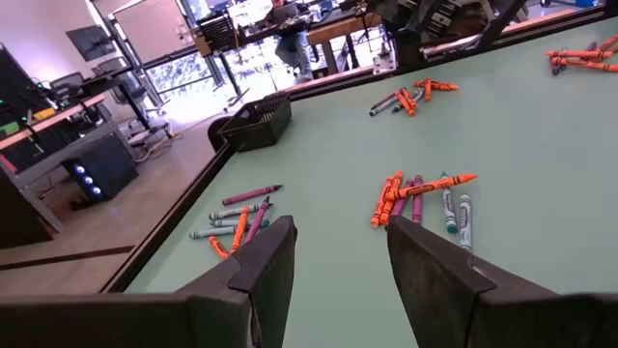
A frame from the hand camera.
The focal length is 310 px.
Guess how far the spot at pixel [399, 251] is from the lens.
0.094 metres
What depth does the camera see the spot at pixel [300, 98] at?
0.846 metres
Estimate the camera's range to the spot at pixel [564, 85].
0.434 metres
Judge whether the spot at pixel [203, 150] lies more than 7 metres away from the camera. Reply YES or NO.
NO
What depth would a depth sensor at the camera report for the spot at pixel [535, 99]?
0.426 metres
